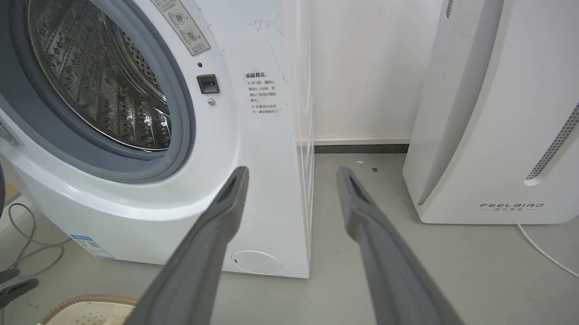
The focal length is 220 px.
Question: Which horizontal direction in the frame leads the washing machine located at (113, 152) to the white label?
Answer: right

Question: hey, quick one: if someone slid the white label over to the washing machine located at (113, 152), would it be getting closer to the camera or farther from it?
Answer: farther

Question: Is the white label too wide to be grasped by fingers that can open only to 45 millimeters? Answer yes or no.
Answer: no

